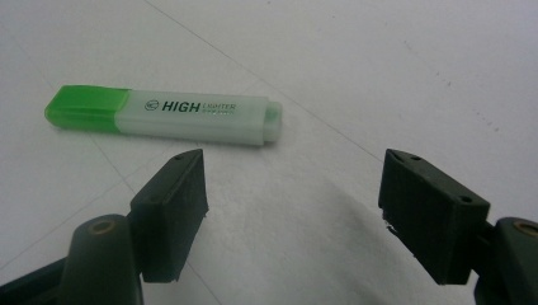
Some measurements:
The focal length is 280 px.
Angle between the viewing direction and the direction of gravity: 32 deg
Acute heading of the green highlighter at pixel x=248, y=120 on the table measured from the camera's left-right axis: 7 deg
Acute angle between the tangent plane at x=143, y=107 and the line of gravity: 84 deg
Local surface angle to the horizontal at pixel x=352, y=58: 0 deg
